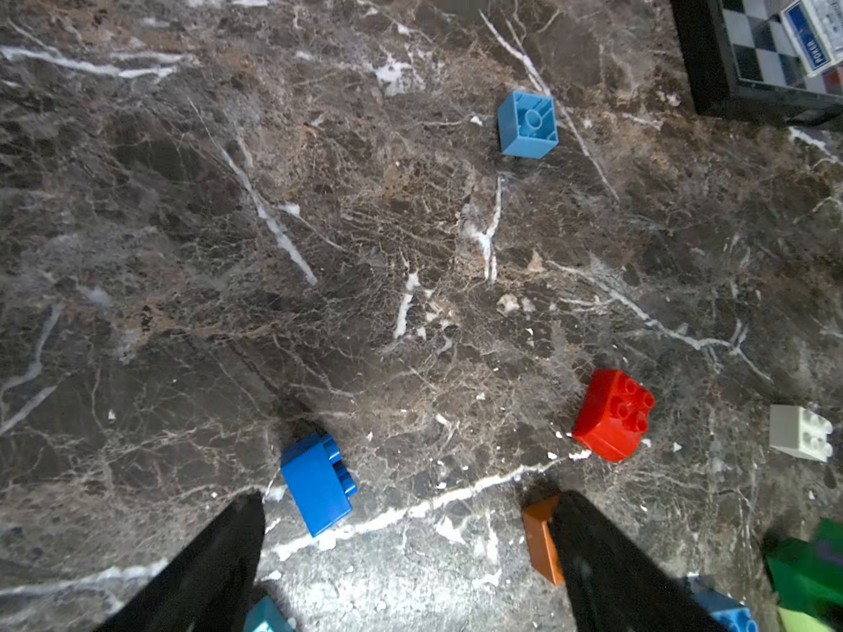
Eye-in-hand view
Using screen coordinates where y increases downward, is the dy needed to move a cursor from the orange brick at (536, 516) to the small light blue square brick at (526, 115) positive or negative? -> negative
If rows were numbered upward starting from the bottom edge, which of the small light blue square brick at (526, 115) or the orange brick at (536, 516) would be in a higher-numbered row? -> the small light blue square brick
